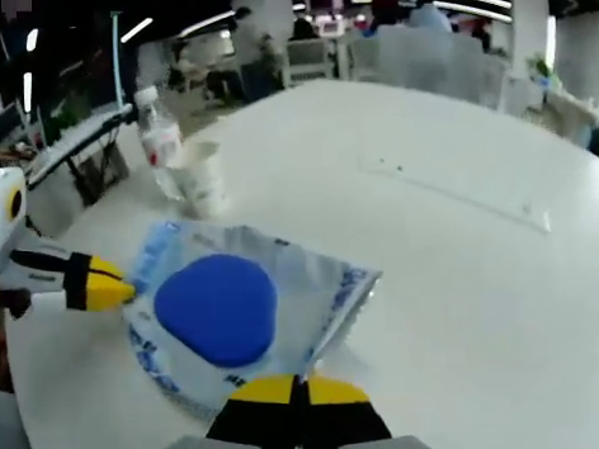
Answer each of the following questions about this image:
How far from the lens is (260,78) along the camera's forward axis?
3.107 metres

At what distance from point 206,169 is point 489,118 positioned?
71.4 cm

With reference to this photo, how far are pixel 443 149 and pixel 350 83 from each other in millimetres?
594

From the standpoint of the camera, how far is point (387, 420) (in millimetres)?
139

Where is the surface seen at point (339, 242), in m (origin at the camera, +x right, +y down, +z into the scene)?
(0.041, 0.019, 0.274)

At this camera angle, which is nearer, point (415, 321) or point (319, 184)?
point (415, 321)

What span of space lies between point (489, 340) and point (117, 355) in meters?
0.341

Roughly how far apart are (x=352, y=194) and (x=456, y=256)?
5.86 inches

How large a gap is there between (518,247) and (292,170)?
1.067ft

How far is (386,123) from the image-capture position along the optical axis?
517mm

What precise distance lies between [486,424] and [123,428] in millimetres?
289

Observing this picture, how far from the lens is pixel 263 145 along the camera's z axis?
49.1 cm

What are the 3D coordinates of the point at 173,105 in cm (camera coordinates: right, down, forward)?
(-228.7, -225.5, 424.0)

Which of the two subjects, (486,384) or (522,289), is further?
(522,289)

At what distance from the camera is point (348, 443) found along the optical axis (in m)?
0.057

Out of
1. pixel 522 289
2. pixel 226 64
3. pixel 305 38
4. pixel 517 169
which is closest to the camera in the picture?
pixel 522 289

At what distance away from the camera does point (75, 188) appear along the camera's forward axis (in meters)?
1.255

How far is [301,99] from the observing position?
28.71 inches

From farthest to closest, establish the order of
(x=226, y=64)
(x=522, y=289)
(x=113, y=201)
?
(x=226, y=64) → (x=113, y=201) → (x=522, y=289)

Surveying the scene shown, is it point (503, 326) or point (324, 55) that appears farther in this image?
point (324, 55)

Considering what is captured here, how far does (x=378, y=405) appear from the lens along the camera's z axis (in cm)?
14.9

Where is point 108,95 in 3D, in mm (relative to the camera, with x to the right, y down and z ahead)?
(-424, -308, 444)

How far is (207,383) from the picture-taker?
4.85 inches
